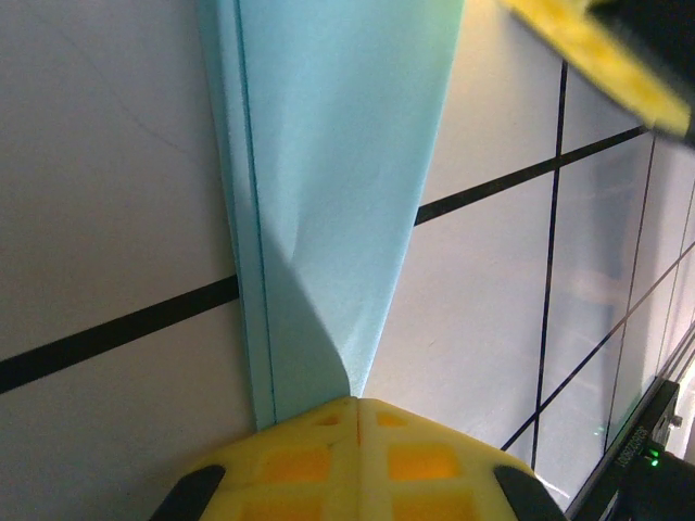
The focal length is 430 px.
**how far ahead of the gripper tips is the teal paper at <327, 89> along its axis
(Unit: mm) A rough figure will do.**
About 8 millimetres.

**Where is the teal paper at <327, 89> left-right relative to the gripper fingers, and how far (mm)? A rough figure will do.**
Left 4 millimetres.

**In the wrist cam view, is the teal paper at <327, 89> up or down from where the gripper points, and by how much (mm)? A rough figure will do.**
Up 66 millimetres.

